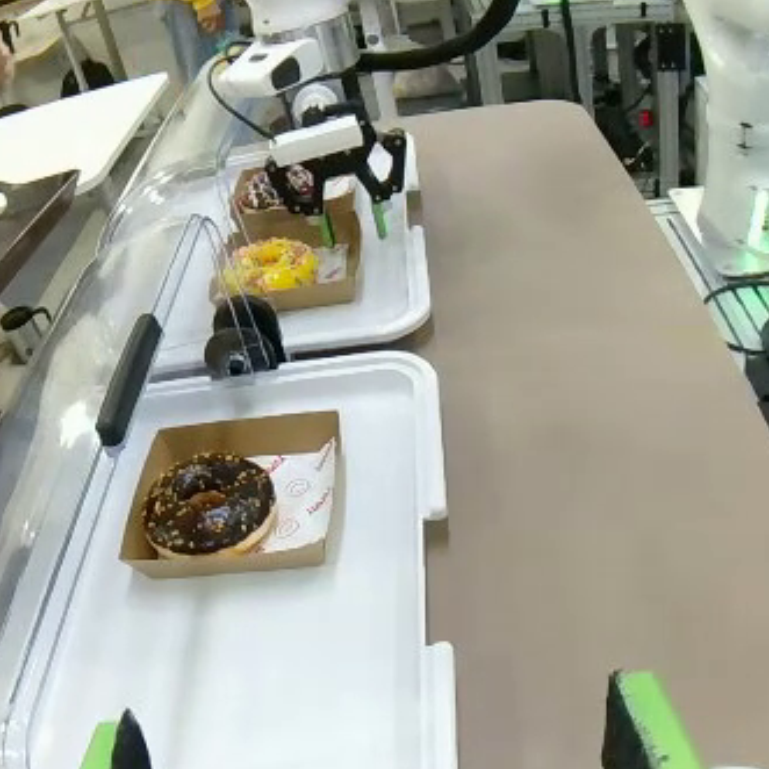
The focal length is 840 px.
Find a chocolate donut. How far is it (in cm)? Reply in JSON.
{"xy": [210, 507], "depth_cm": 56.7}
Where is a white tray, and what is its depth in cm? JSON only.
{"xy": [291, 693], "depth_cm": 47.7}
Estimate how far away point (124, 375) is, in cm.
39.8
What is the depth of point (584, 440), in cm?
58.4
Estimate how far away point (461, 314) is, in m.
0.72
